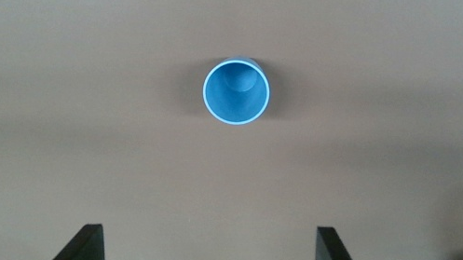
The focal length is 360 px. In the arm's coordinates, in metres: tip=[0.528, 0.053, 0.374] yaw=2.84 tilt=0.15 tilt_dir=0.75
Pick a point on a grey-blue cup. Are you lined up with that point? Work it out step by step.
Grey-blue cup: pixel (236, 86)
Spot straight below the gripper: (246, 82)
Offset right in the image ≈ -0.015 m
Offset up in the image ≈ -0.007 m
Image right, in the arm's axes = (cos(yaw), sin(yaw)) = (cos(2.84), sin(2.84)) = (-0.955, 0.297)
Image up, in the arm's axes = (-sin(yaw), cos(yaw)) = (-0.297, -0.955)
Move = offset right × image right + offset up × image up = -0.015 × (-0.955, 0.297) + (-0.007) × (-0.297, -0.955) = (0.016, 0.002) m
Target = tip + move = (0.528, 0.053) + (0.016, 0.002) = (0.544, 0.055) m
Distance to move = √(0.016² + 0.002²) = 0.016 m
Lined up (within 0.02 m)? 0.016 < 0.02, so yes
